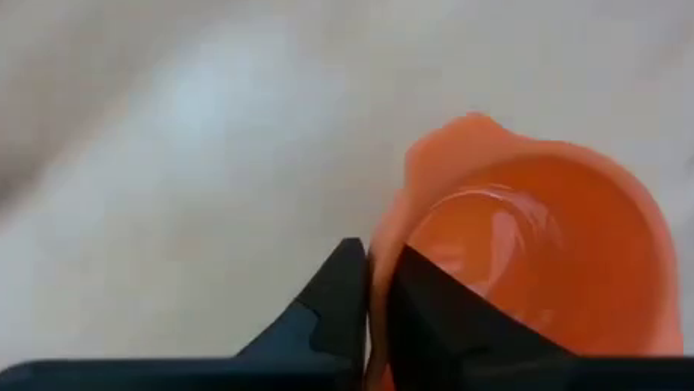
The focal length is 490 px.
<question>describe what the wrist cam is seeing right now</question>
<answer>Dark gripper fingers at the bottom of the frame are pinching the rim of a round orange cup or bowl. The inside of it is shiny and catches some light. The background is a blurry, pale surface with a darker patch at the left edge.</answer>
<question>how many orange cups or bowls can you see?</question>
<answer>I can see one.</answer>
<question>What is the distance between point column 346, row 159 and point column 74, row 296, measured point to point in mm?</question>
<answer>Roughly 90 mm.</answer>
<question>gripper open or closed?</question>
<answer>Closed on the orange rim.</answer>
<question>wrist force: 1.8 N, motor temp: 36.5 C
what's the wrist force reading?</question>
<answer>The wrist force is reading 1.8 N.</answer>
<question>Distance of the orange measuring cup @ column 548, row 261 from the lens in mm?</question>
<answer>I'd say 131 mm.</answer>
